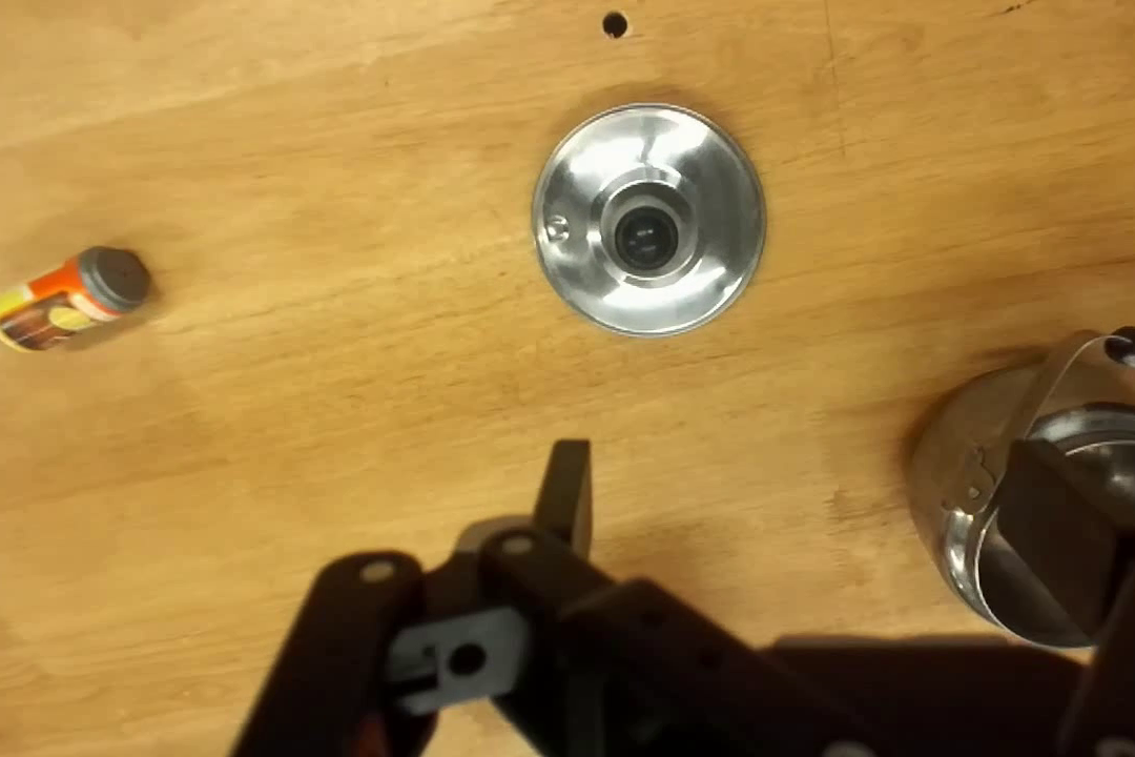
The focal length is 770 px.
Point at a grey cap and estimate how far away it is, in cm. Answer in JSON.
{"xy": [119, 280], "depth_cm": 31.1}
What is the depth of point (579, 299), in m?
0.326
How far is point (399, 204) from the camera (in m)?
0.320
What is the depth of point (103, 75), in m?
0.299
